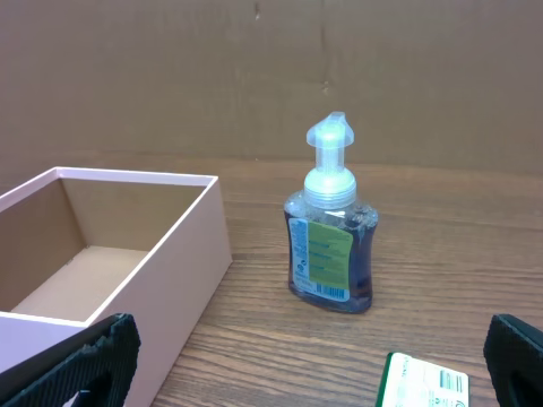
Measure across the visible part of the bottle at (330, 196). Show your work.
Real span ≈ 17.3 cm
Endpoints: (330, 114), (330, 309)
Span in the image = 309 - 114 = 195 px
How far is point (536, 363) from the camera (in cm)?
7.2
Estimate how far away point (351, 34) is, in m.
0.530
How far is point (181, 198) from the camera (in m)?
0.374
